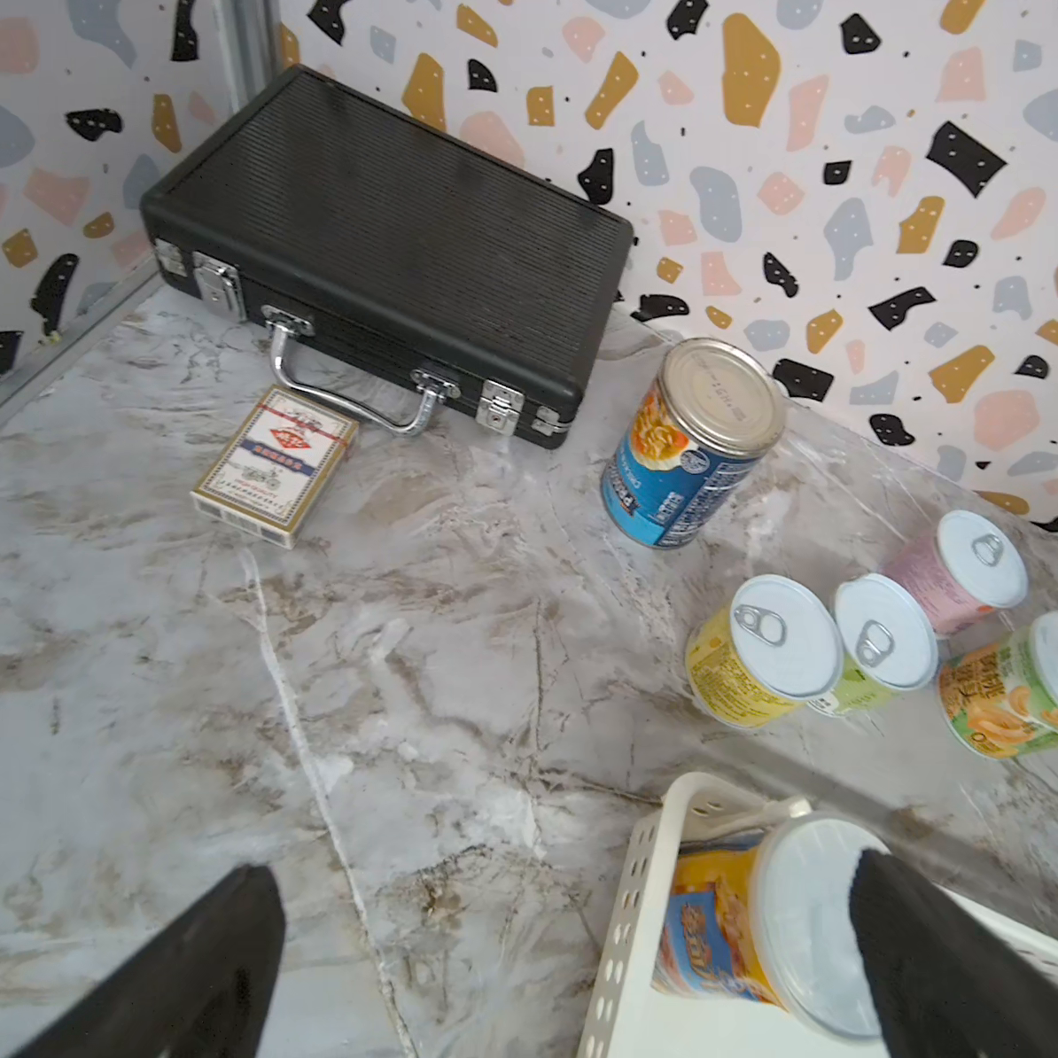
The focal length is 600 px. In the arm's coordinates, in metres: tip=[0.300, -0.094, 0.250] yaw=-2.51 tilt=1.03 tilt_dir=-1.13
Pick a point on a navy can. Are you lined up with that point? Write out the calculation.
Navy can: at (711, 415)
Where the gripper would land, going straight down: (419, 916)
Gap right in the image ≈ 0.129 m
Gap up in the image ≈ 0.239 m
Image right, in the arm's axes = (cos(yaw), sin(yaw)) = (cos(-2.51), sin(-2.51)) = (-0.807, -0.590)
Image up, in the arm's axes = (-sin(yaw), cos(yaw)) = (0.590, -0.807)
Move = gap right · image right + gap up · image up = 0.129 · (-0.807, -0.590) + 0.239 · (0.590, -0.807) = (0.037, -0.269) m
Target = tip + move = (0.300, -0.094) + (0.037, -0.269) = (0.337, -0.363) m
Distance to move = √(0.037² + (-0.269)²) = 0.272 m
Lined up (within 0.02 m)? 0.272 ≥ 0.02, so no
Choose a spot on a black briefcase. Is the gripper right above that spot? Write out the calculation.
Black briefcase: at (338, 227)
Where the gripper would land, going straight down: (419, 916)
Gap right in the image ≈ -0.105 m
Gap up in the image ≈ 0.374 m
Image right, in the arm's axes = (cos(yaw), sin(yaw)) = (cos(-2.51), sin(-2.51)) = (-0.807, -0.590)
Image up, in the arm's axes = (-sin(yaw), cos(yaw)) = (0.590, -0.807)
Move = gap right · image right + gap up · image up = -0.105 · (-0.807, -0.590) + 0.374 · (0.590, -0.807) = (0.305, -0.240) m
Target = tip + move = (0.300, -0.094) + (0.305, -0.240) = (0.605, -0.334) m
Distance to move = √(0.305² + (-0.240)²) = 0.388 m
Lined up (within 0.02 m)? 0.388 ≥ 0.02, so no
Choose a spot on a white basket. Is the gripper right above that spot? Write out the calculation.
White basket: at (680, 1021)
Where the gripper would land, going straight down: (419, 916)
Gap right in the image ≈ 0.134 m
Gap up in the image ≈ -0.044 m
Image right, in the arm's axes = (cos(yaw), sin(yaw)) = (cos(-2.51), sin(-2.51)) = (-0.807, -0.590)
Image up, in the arm's axes = (-sin(yaw), cos(yaw)) = (0.590, -0.807)
Move = gap right · image right + gap up · image up = 0.134 · (-0.807, -0.590) + (-0.044) · (0.590, -0.807) = (-0.134, -0.044) m
Target = tip + move = (0.300, -0.094) + (-0.134, -0.044) = (0.166, -0.138) m
Distance to move = √((-0.134)² + (-0.044)²) = 0.141 m
Lined up (within 0.02 m)? 0.141 ≥ 0.02, so no
